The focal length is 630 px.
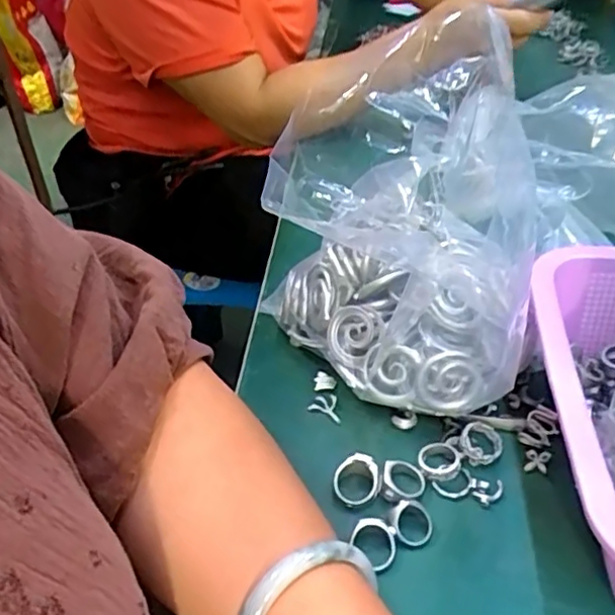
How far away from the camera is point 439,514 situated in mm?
334

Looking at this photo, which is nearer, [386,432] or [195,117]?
[386,432]

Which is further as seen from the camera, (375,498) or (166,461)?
(375,498)

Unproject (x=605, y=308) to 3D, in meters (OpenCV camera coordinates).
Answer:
(0.186, 0.000, 0.394)

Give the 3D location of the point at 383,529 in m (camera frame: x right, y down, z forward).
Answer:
(0.039, 0.113, 0.320)

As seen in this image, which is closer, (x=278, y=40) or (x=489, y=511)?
(x=489, y=511)

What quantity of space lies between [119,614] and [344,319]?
0.729 feet

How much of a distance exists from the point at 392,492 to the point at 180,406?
12.3 centimetres

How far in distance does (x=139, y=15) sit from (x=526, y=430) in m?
0.539

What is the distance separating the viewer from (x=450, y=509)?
337 mm

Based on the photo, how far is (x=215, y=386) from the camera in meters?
0.328

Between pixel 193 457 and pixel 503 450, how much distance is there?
0.181 metres

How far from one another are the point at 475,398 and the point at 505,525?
7.0 cm

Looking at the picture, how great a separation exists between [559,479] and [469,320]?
0.102m

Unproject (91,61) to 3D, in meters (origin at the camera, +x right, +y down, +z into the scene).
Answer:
(-0.266, -0.304, 0.777)

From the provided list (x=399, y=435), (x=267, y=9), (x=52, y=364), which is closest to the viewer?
(x=52, y=364)

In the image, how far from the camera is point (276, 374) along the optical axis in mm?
425

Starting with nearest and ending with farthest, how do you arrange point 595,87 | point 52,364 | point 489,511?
point 52,364 → point 489,511 → point 595,87

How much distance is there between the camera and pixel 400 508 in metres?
0.329

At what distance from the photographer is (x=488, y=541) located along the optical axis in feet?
1.061

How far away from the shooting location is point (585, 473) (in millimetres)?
258

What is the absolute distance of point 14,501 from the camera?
193mm

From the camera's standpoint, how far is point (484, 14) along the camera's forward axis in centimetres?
64.3
